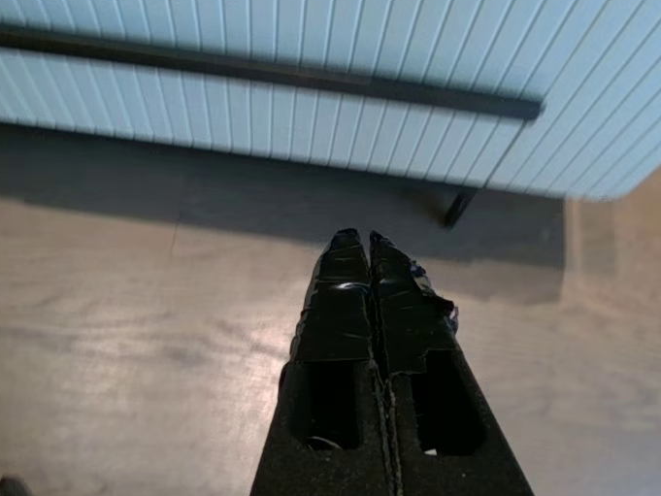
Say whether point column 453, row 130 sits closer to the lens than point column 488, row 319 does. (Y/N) Y.
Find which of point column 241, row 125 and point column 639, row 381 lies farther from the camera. Point column 639, row 381 is further away.
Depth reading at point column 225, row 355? Depth: 69.8cm.
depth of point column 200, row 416 Around 66.9cm.
